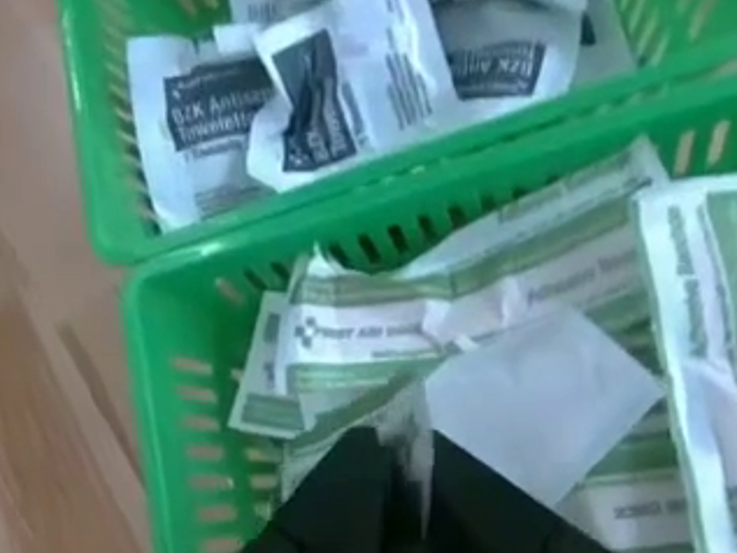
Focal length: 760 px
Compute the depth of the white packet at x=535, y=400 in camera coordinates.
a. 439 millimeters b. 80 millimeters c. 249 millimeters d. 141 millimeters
d
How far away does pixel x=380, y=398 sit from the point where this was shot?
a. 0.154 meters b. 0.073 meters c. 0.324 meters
a
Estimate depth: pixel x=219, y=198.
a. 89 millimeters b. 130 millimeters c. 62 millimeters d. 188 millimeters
d
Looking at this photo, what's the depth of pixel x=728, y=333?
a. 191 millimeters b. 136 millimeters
b
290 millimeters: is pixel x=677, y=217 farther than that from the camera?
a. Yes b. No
b
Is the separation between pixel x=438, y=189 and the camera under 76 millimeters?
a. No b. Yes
a
